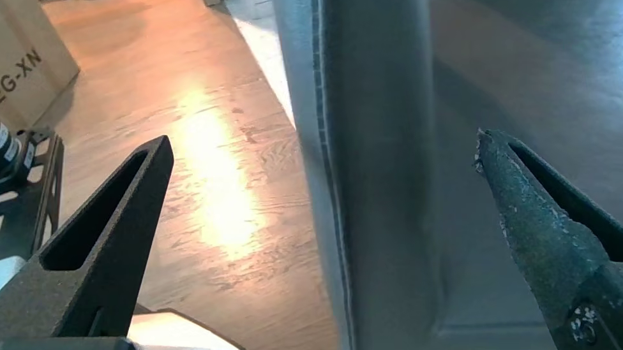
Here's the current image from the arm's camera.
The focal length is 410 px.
**Question:** depth of pixel (250, 148)
A. 1118 mm
B. 3147 mm
C. 1876 mm
D. 5281 mm
**Answer:** A. 1118 mm

**Question:** Camera-to-pixel (221, 9) range?
A. 1725 mm
B. 1021 mm
**Answer:** A. 1725 mm

**Question:** what's the real distance pixel (302, 244) to pixel (250, 148)
A. 177 mm
B. 353 mm
**Answer:** B. 353 mm

